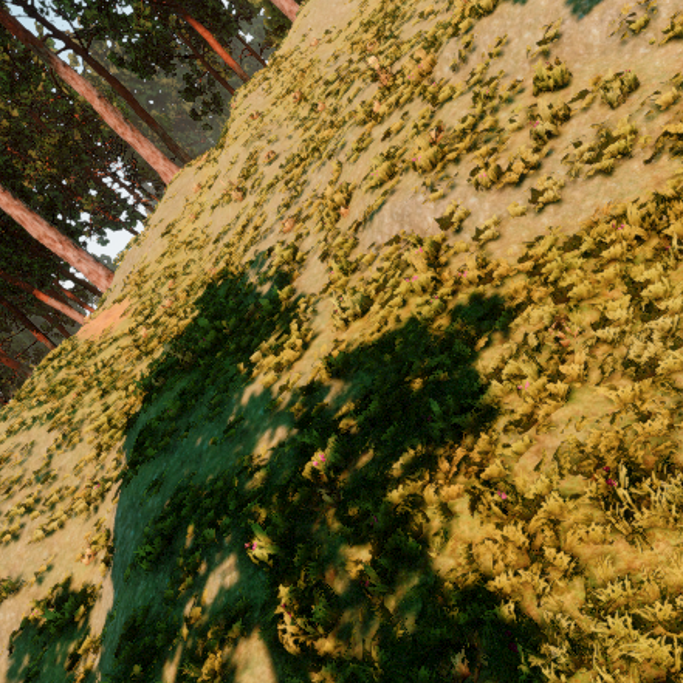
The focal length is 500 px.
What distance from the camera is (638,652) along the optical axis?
10.1 ft

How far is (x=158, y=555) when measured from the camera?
7753 millimetres

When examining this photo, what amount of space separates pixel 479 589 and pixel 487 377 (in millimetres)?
2388

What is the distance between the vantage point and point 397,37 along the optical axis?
17.3 m

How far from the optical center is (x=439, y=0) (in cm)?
1677

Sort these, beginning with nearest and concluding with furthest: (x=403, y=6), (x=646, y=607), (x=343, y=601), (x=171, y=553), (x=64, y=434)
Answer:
(x=646, y=607) < (x=343, y=601) < (x=171, y=553) < (x=64, y=434) < (x=403, y=6)

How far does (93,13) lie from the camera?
1303 inches

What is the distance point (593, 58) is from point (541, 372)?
6.06m

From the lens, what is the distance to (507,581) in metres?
3.94

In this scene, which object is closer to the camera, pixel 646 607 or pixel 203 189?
pixel 646 607

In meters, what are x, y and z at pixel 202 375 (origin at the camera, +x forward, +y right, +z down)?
(10.84, -2.86, 0.77)

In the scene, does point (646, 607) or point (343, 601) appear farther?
point (343, 601)

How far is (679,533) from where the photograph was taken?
342 centimetres

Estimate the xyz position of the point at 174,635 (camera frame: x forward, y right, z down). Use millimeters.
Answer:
(6414, -2142, 3850)

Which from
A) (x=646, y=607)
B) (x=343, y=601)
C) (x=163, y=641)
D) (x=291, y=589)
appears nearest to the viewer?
(x=646, y=607)

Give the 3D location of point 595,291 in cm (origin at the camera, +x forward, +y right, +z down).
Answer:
(551, 296, -57)

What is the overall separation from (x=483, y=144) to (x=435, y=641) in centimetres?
784

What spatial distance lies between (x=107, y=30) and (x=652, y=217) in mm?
38367

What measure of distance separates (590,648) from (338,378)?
4923 millimetres

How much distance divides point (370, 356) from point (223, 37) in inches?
1911

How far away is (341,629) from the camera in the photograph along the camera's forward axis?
15.7ft

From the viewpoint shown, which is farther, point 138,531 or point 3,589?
point 3,589

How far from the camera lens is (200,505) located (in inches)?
293
